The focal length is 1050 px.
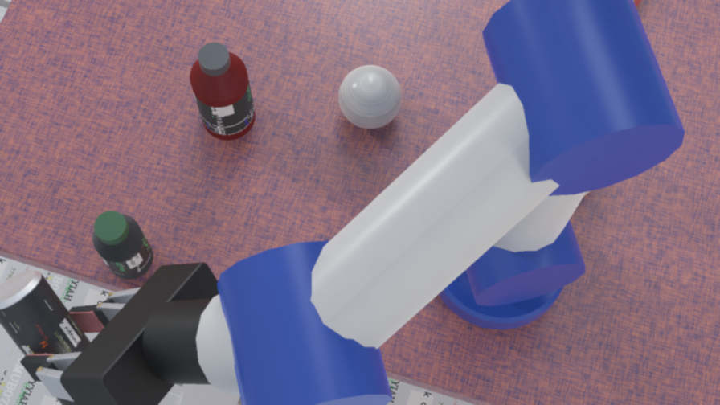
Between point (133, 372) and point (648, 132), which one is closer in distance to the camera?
point (648, 132)

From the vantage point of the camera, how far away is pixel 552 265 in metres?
0.905

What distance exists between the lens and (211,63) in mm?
1007

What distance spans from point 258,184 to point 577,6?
19.99 inches

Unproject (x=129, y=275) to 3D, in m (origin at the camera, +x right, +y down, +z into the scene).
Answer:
(-0.231, 0.073, 1.054)

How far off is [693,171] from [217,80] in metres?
0.507

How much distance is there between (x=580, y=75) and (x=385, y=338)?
22.8cm

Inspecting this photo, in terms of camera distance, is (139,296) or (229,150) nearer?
(139,296)

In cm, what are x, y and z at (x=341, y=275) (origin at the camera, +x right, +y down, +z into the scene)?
(-1.3, 5.0, 71.7)

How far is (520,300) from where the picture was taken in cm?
99.4

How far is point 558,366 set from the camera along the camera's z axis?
1.038 meters

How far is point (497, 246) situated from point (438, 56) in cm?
31.8

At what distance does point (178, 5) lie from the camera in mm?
1184

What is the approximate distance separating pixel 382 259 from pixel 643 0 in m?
0.629

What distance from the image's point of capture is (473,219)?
27.44 inches

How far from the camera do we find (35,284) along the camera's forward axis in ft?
2.988

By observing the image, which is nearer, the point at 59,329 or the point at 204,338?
the point at 204,338

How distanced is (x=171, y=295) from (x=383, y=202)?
0.231 meters

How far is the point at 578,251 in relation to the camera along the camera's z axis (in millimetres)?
936

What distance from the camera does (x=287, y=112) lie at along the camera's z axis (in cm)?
113.6

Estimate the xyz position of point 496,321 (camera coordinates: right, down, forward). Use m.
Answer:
(0.132, 0.115, 1.021)

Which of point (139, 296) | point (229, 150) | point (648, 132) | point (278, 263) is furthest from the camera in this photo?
point (229, 150)

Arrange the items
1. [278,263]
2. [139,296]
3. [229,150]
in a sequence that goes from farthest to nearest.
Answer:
1. [229,150]
2. [139,296]
3. [278,263]
